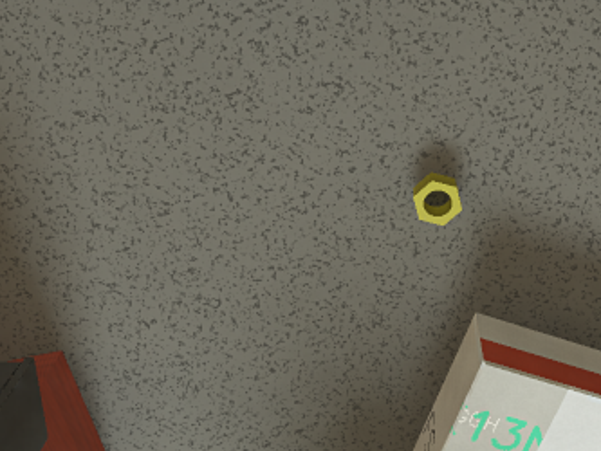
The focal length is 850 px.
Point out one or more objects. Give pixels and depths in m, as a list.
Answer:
- nut (441,211): 0.248 m

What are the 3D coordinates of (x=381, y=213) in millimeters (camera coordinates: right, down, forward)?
(24, -3, 255)

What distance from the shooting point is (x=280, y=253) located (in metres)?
0.26

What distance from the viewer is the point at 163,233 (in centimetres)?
26.5

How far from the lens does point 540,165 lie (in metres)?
0.24

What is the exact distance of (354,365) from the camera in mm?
280

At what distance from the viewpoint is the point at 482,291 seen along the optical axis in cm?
26.4

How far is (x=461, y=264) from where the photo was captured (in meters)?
0.26

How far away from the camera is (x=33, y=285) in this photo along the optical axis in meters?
0.28

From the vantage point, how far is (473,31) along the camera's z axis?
22.7 cm
